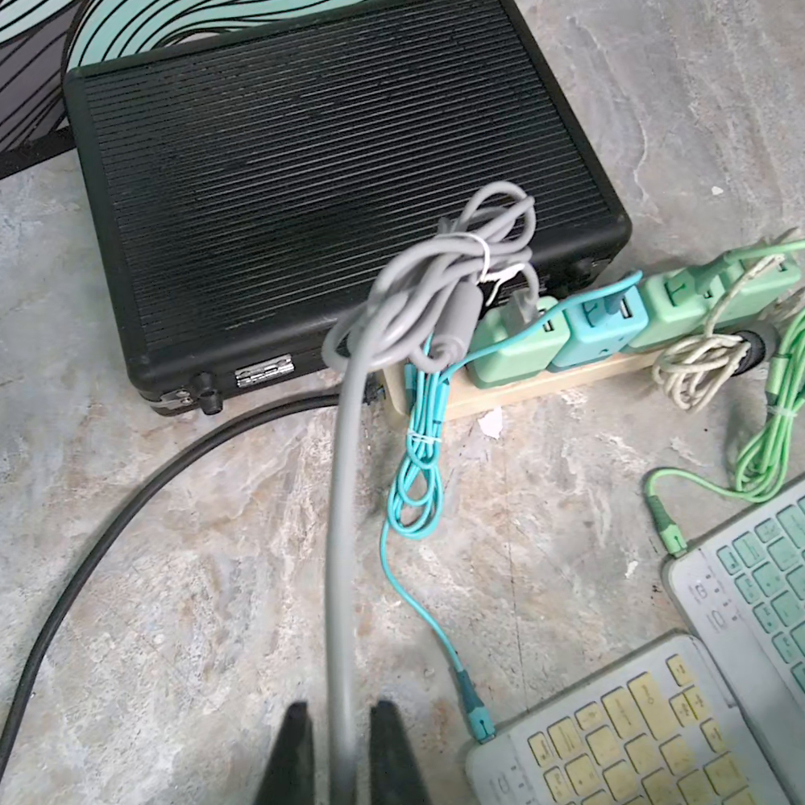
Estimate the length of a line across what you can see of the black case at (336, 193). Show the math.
Actual size ≈ 29.0 cm
Endpoints: (100, 250), (583, 134)
Size in pixels = √((583 − 100)² + (250 − 134)²) = 497 px
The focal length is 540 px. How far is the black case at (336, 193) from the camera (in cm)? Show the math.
Depth = focal length × actual size ÷ size in pixels = 540 × 29.0 ÷ 497 = 31.5 cm
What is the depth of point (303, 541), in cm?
31.6
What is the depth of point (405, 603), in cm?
30.8
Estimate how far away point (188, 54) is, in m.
0.333
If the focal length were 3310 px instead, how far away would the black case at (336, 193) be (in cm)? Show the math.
Depth = focal length × actual size ÷ size in pixels = 3310 × 29.0 ÷ 497 = 193.1 cm
